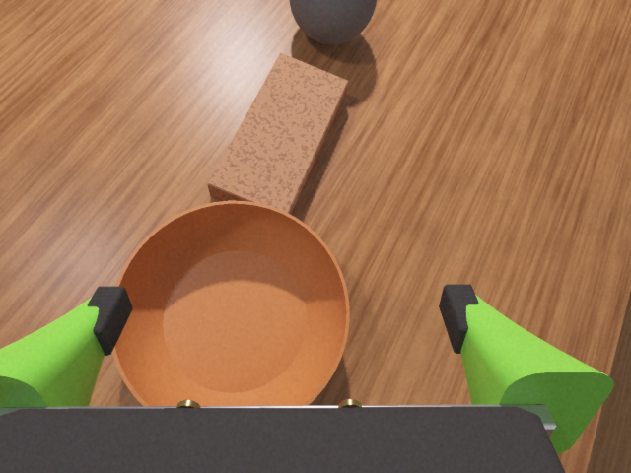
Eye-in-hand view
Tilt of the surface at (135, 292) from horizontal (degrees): 64
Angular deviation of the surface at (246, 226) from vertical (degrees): 32
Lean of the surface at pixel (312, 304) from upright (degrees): 48
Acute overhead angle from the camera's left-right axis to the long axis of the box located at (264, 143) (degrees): 69
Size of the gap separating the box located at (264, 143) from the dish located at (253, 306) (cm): 0.9
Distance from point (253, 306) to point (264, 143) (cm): 10.9
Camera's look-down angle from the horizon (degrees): 69
